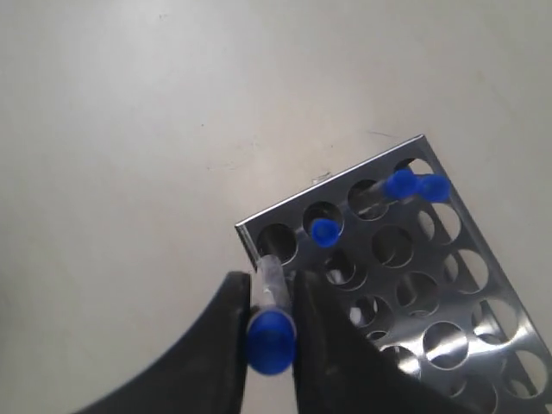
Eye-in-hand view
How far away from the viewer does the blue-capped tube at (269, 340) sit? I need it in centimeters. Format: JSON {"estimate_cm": 8.9}
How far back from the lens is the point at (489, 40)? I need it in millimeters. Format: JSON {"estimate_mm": 318}
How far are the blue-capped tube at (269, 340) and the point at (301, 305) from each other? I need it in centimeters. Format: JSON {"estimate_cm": 1.3}
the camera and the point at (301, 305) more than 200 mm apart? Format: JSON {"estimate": false}
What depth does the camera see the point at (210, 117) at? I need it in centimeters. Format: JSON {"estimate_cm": 31.2}
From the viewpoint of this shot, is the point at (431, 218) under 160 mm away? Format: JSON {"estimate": false}
